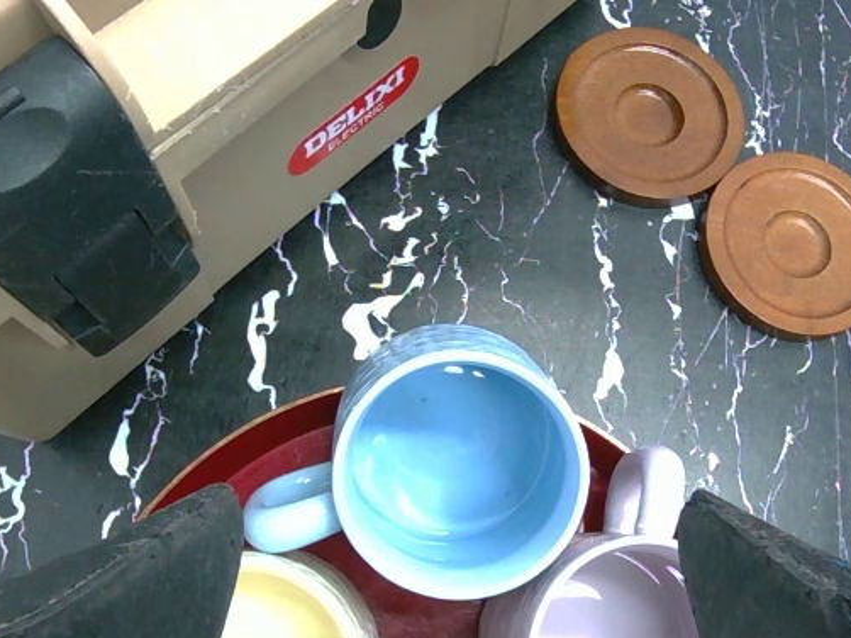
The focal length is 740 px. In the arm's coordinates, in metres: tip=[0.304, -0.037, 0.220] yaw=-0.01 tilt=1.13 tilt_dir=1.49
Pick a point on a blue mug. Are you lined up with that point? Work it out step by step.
Blue mug: pixel (460, 450)
Going straight down, the gripper lands at: (416, 549)
Error right in the image: about 0.021 m
Error up in the image: about 0.045 m
Image right, in the arm's axes = (cos(yaw), sin(yaw)) = (cos(-0.01), sin(-0.01)) = (1.000, -0.010)
Image up, in the arm's axes = (-sin(yaw), cos(yaw)) = (0.010, 1.000)
Move = error right * image right + error up * image up = 0.021 * (1.000, -0.010) + 0.045 * (0.010, 1.000) = (0.021, 0.045) m
Target = tip + move = (0.304, -0.037) + (0.021, 0.045) = (0.325, 0.008) m
Length of the move = sqrt(0.021^2 + 0.045^2) = 0.050 m
Lined up (within 0.02 m)? 0.050 >= 0.02, so no
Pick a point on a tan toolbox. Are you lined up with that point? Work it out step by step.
Tan toolbox: pixel (222, 51)
Going straight down, the gripper lands at: (416, 549)
Error right in the image: about -0.061 m
Error up in the image: about 0.121 m
Image right, in the arm's axes = (cos(yaw), sin(yaw)) = (cos(-0.01), sin(-0.01)) = (1.000, -0.010)
Image up, in the arm's axes = (-sin(yaw), cos(yaw)) = (0.010, 1.000)
Move = error right * image right + error up * image up = -0.061 * (1.000, -0.010) + 0.121 * (0.010, 1.000) = (-0.060, 0.122) m
Target = tip + move = (0.304, -0.037) + (-0.060, 0.122) = (0.244, 0.085) m
Length of the move = sqrt((-0.060)^2 + 0.122^2) = 0.136 m
Lined up (within 0.02 m)? 0.136 >= 0.02, so no
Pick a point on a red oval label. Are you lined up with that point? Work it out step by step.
Red oval label: pixel (351, 116)
Going straight down, the gripper lands at: (416, 549)
Error right in the image: about -0.032 m
Error up in the image: about 0.183 m
Image right, in the arm's axes = (cos(yaw), sin(yaw)) = (cos(-0.01), sin(-0.01)) = (1.000, -0.010)
Image up, in the arm's axes = (-sin(yaw), cos(yaw)) = (0.010, 1.000)
Move = error right * image right + error up * image up = -0.032 * (1.000, -0.010) + 0.183 * (0.010, 1.000) = (-0.030, 0.183) m
Target = tip + move = (0.304, -0.037) + (-0.030, 0.183) = (0.274, 0.146) m
Length of the move = sqrt((-0.030)^2 + 0.183^2) = 0.185 m
Lined up (within 0.02 m)? 0.185 >= 0.02, so no
